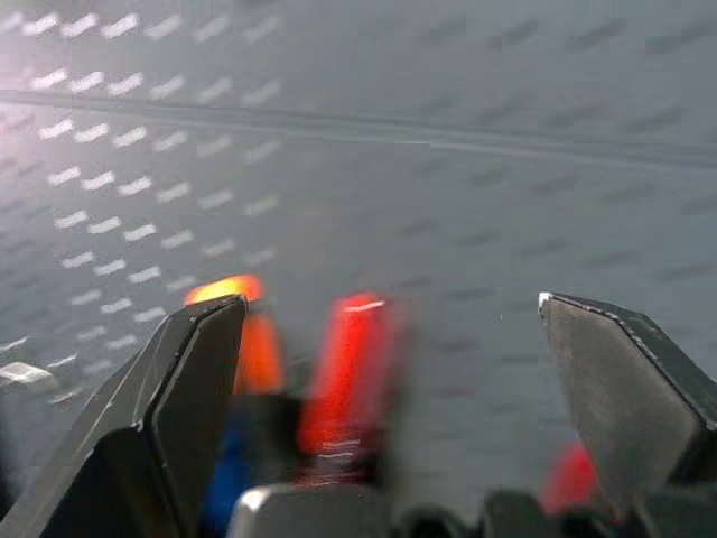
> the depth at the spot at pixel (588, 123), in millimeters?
Maybe 157 millimeters.
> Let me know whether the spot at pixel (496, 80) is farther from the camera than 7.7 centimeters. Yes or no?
yes
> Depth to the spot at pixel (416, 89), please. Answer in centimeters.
Close to 17.3 centimeters.
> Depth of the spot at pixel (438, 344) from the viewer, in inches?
That's 8.0 inches.
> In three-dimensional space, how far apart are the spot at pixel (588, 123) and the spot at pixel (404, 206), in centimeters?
They're about 7.5 centimeters apart.
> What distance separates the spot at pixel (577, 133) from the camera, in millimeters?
Roughly 159 millimeters from the viewpoint.
